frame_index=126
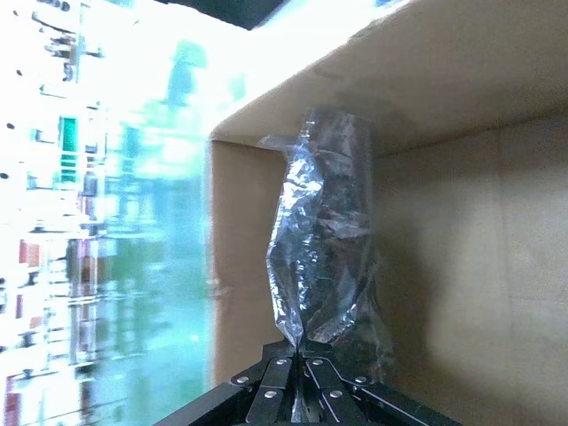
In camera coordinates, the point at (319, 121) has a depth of 8 inches.
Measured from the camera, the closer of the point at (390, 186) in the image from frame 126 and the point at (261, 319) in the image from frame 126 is the point at (261, 319) in the image from frame 126.
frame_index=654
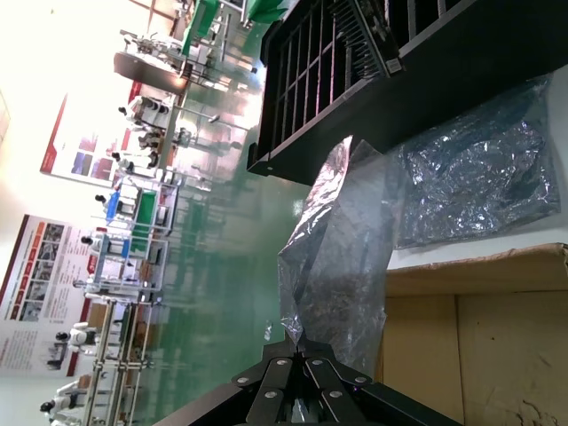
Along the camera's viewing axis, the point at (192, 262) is 202 inches out.
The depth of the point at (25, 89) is 262 inches.
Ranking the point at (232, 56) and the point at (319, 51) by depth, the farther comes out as the point at (232, 56).
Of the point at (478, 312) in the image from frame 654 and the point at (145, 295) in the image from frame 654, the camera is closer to the point at (478, 312) in the image from frame 654.
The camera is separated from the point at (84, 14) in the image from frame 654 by 280 inches.
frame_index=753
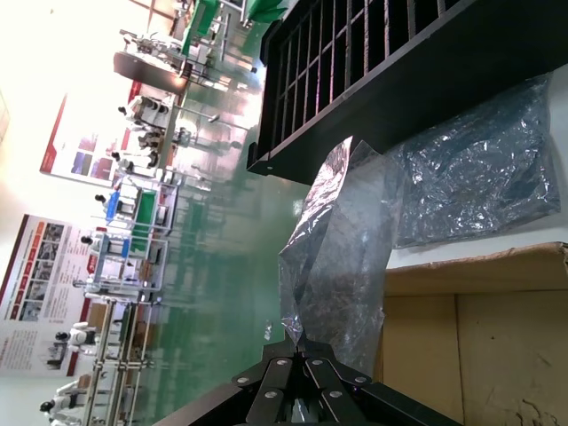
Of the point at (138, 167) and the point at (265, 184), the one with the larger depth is the point at (138, 167).
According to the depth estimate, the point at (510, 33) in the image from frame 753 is 13 inches from the camera.
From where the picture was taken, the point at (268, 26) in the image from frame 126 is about 19 inches away.
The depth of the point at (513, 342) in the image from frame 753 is 14 inches.
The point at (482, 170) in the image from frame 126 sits 10 inches from the camera.
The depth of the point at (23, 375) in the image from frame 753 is 242 inches.
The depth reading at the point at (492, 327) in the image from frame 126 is 9 inches.
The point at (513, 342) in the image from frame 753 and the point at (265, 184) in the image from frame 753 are 118 inches apart.
